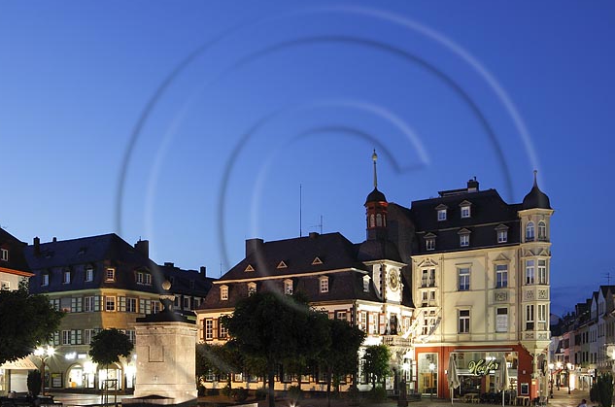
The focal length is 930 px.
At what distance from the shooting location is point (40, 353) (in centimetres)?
7498

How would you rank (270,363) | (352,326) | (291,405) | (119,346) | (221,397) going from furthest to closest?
(119,346), (352,326), (221,397), (291,405), (270,363)

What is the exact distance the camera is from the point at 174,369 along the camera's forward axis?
40208mm

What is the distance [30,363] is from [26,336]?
128ft

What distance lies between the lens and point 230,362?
236 feet

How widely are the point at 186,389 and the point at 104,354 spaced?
1607 inches

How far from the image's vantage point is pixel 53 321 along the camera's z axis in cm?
4217

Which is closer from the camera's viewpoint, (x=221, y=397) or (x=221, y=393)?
(x=221, y=397)

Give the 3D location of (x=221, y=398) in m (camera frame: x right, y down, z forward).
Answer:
(-4.62, 10.44, 49.90)

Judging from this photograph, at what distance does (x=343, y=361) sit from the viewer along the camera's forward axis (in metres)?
66.4

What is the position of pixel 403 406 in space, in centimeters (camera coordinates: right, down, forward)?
(663, 1400, 6407)

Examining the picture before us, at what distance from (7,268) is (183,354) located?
139ft

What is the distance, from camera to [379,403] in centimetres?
7127

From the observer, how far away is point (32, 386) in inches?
2213

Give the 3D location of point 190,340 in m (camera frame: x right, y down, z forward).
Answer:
(-5.10, 6.01, 40.96)

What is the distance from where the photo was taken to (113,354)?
79235 millimetres

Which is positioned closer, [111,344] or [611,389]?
[611,389]

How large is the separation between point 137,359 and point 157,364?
1.55m

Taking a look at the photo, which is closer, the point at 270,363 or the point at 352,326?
the point at 270,363

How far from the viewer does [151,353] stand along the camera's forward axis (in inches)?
1594

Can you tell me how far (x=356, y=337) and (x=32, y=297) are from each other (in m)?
31.4

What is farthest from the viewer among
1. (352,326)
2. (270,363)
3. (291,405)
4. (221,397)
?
(352,326)

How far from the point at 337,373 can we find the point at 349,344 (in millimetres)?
5882
